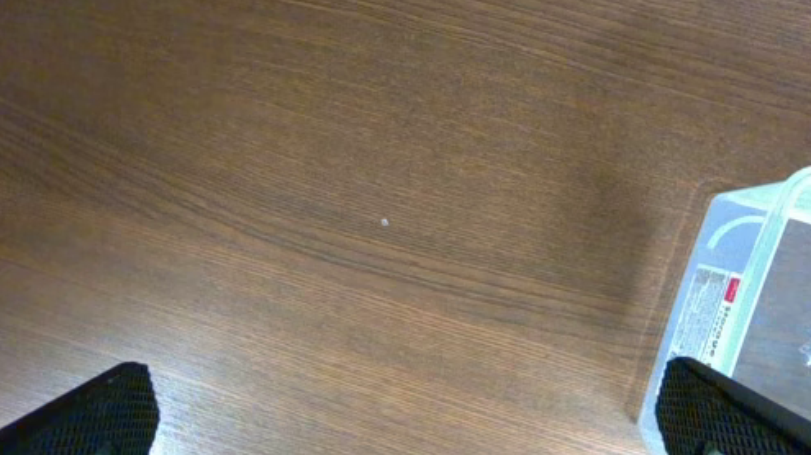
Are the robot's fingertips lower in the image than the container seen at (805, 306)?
Yes.
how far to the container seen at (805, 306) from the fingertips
Straight-line range from the fingertips to the container: 0.337m.
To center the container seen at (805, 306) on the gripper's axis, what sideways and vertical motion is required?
It's 0.243m to the right and 0.130m down.
